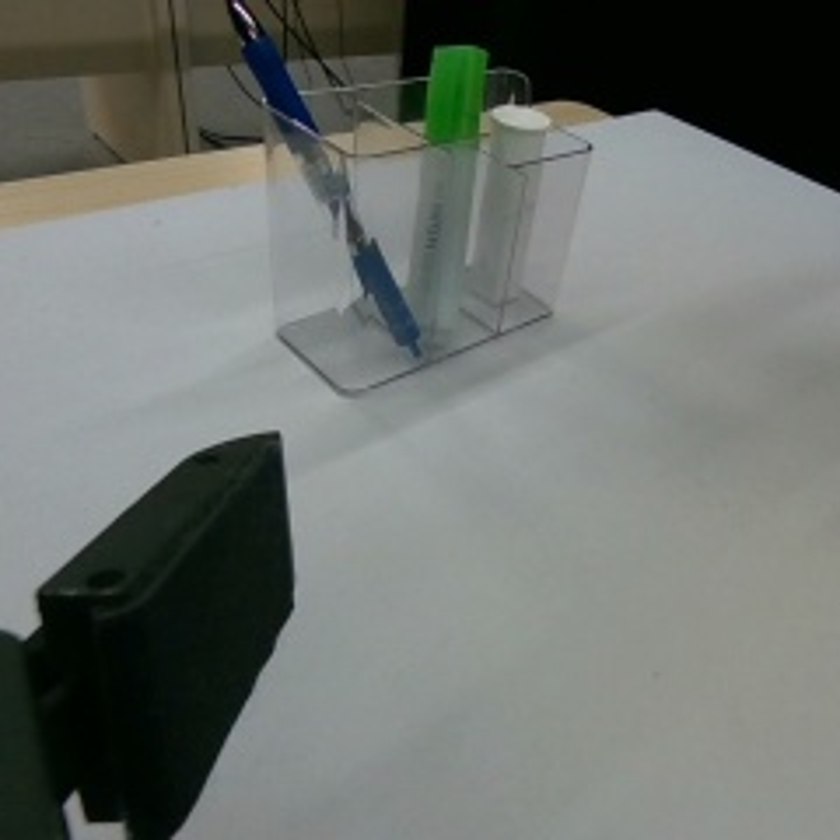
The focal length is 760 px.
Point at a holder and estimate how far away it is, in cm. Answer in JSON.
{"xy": [376, 194], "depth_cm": 25.9}
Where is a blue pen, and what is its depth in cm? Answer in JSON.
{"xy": [257, 47], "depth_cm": 26.3}
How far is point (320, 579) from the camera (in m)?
0.242
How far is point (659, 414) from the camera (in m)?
0.336
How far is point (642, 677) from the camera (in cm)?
23.2
